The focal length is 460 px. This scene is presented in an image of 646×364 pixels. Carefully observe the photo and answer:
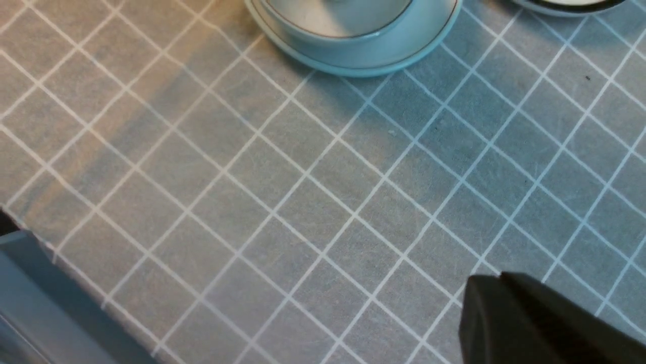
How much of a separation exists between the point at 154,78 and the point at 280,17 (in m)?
0.109

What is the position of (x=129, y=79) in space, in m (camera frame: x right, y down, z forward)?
(-0.153, -0.084, 0.347)

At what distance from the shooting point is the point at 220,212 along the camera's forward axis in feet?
1.116

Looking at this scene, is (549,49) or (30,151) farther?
(549,49)

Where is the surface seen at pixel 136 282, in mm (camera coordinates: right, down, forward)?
(-138, 65, 324)

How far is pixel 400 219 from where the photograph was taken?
35.6cm

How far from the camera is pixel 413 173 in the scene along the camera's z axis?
364 mm

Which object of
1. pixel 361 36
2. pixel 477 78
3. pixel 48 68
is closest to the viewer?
pixel 361 36

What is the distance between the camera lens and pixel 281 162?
352 millimetres

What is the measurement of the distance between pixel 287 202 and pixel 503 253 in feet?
0.573

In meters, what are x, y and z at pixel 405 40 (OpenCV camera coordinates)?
(0.057, -0.119, 0.362)

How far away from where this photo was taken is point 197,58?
35.6cm

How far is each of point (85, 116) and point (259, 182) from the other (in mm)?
136

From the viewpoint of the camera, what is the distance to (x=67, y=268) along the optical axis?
12.63 inches

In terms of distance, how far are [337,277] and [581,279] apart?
0.196 meters

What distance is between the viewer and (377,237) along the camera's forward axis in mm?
352

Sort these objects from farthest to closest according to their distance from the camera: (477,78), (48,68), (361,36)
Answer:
(477,78) > (48,68) > (361,36)

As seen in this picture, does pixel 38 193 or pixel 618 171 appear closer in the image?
pixel 38 193

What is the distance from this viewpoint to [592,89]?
1.295 ft

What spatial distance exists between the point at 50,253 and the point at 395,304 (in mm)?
250

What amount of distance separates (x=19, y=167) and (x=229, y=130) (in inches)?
5.88

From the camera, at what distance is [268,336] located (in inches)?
12.99
